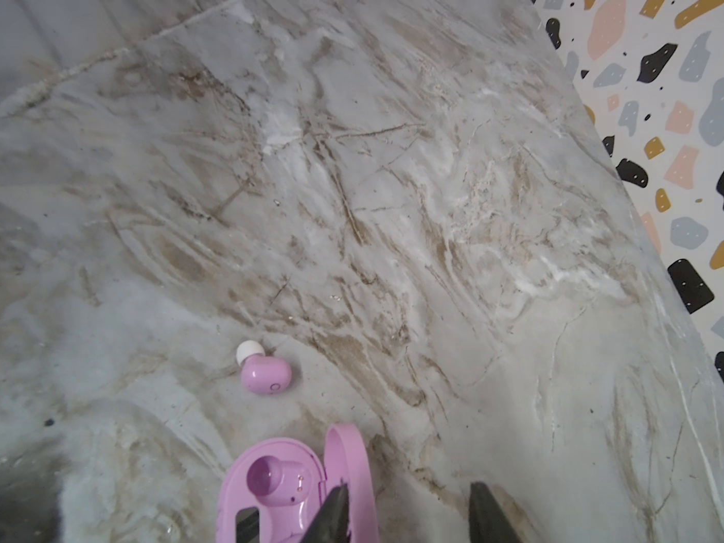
How far is the pink charging case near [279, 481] in front of your fingers, counting only the gripper's forward direction in meters? No need to be exact. Format: JSON Answer: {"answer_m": 0.04}
Is the gripper to the left of the pink charging case in the image? Format: JSON Answer: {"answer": false}
